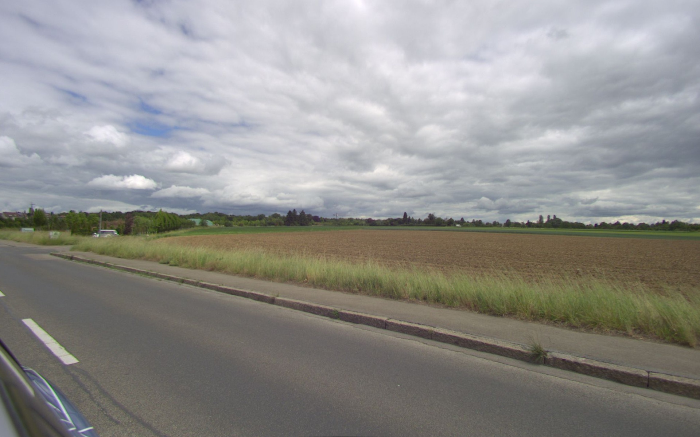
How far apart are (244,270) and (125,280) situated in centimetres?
347

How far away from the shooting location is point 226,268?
12398mm

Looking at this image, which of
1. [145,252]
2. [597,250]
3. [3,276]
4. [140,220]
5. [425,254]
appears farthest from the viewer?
[140,220]

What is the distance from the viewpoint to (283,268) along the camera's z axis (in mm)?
11033

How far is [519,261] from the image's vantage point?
28829mm

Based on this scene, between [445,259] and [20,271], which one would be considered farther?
[445,259]

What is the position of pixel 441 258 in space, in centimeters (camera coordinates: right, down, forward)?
(822, 340, 3095)

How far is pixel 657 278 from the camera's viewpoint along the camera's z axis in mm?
20094

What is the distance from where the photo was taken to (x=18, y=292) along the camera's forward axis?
8387 mm

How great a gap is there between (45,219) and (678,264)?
98.8 m

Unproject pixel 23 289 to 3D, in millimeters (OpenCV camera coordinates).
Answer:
(-7944, 1732, 8993)

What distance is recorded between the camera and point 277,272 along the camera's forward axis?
34.8 feet

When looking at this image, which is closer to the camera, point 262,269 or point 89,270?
point 262,269

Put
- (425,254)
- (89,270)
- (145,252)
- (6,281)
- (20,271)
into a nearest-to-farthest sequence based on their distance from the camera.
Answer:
1. (6,281)
2. (20,271)
3. (89,270)
4. (145,252)
5. (425,254)

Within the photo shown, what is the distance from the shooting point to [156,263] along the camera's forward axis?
15670 millimetres

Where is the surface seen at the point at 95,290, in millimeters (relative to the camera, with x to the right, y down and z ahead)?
(-6035, 1735, 8803)

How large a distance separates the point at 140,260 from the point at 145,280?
6.69m

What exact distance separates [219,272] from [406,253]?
2565 centimetres

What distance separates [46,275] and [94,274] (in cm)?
138

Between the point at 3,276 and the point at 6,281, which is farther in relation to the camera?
the point at 3,276

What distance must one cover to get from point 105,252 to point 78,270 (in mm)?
7430

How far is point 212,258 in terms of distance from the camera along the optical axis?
13470 mm

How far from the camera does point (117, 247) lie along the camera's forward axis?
2024 cm
